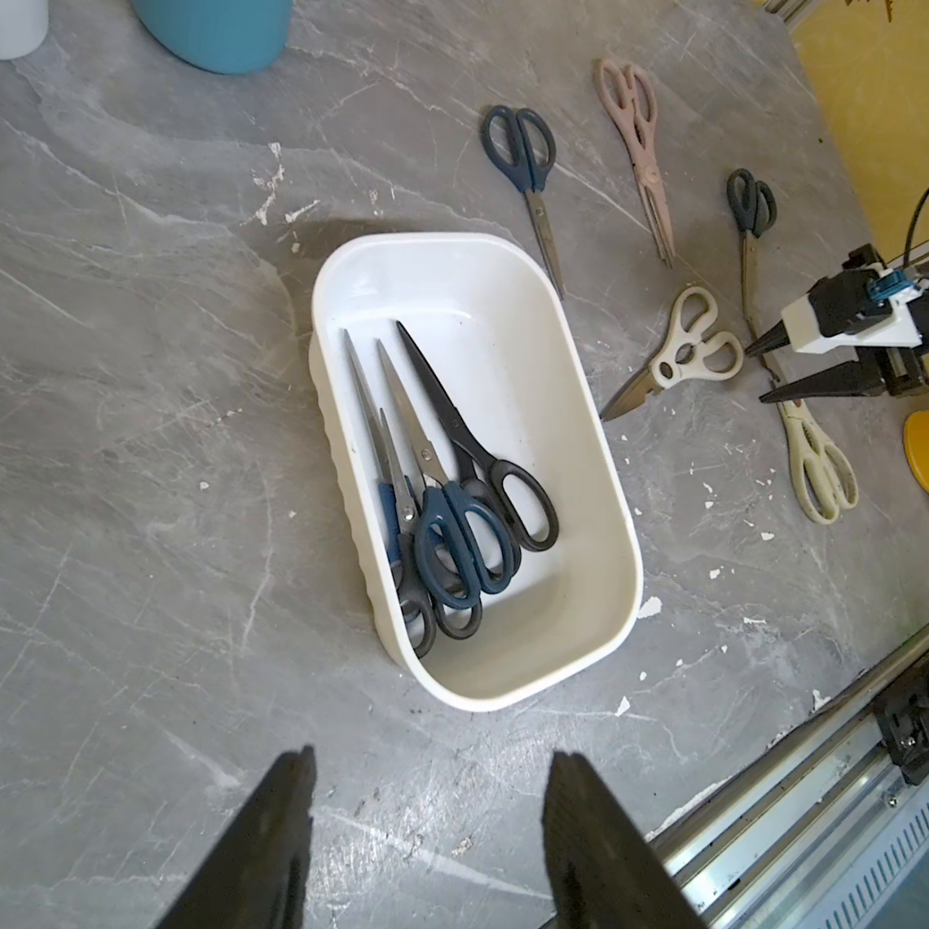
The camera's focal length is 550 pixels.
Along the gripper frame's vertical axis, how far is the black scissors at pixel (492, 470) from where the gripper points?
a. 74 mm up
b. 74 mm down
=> b.
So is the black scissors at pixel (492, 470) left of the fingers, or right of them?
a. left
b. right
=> b.
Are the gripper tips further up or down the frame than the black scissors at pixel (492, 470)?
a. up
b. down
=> b.
